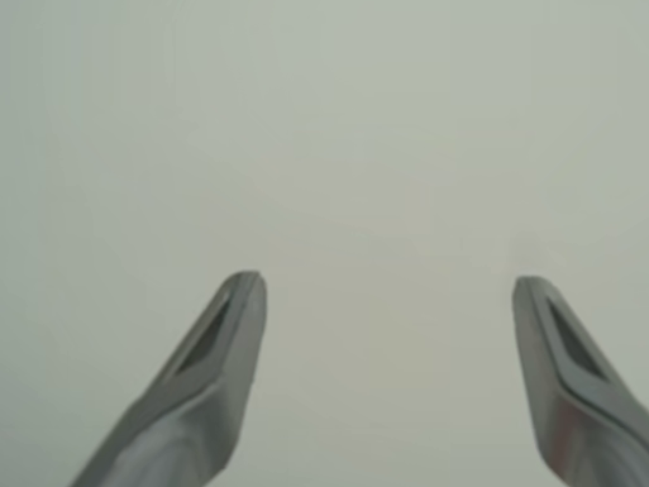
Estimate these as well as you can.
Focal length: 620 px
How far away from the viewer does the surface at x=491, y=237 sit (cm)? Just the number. 55.2
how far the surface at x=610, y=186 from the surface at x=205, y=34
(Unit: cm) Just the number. 39.8
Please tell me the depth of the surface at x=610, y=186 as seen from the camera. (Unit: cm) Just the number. 52.3
